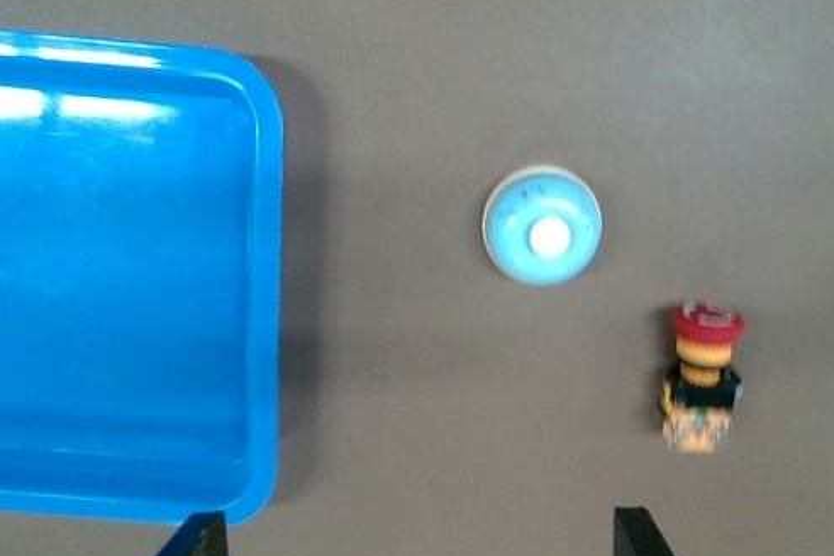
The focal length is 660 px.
From the fingertips, how would one move along the gripper's axes to arrive at the tray at (x=70, y=280)? [centimetres] Count right and up and forward as positive.

[-21.1, 3.7, 21.4]

How far should the hand move laterally to line up with the red-capped switch at (x=700, y=375)? [centimetres] Count right as positive.

14.2

Give the along-axis distance from the fingertip plane to the red-capped switch at (x=700, y=375). [centimetres]

19.1

